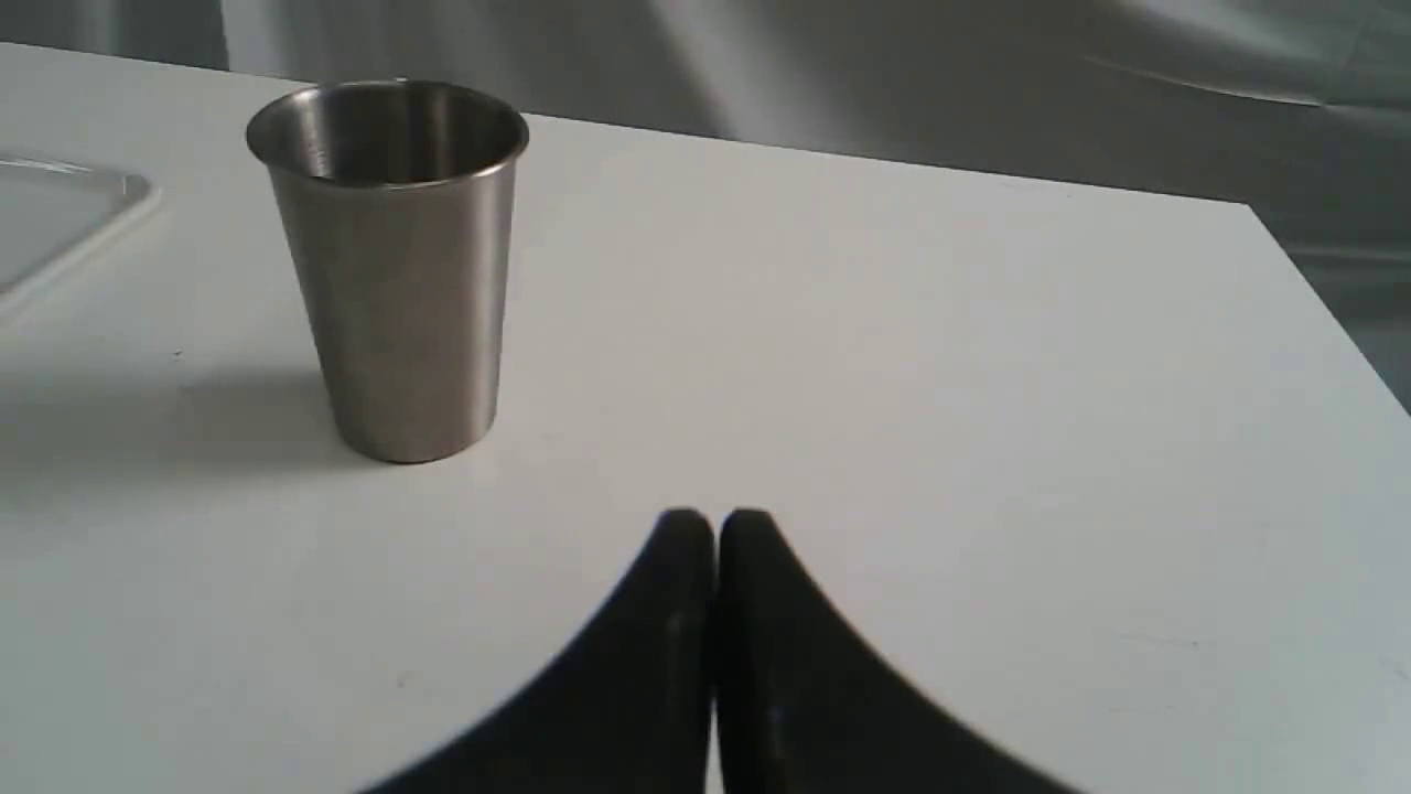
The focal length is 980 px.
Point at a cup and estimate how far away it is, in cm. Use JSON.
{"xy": [398, 275], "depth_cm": 32.0}
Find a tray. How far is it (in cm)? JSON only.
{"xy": [67, 208], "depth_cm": 49.1}
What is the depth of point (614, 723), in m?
0.075
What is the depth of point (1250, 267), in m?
0.618
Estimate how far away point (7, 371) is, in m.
0.386
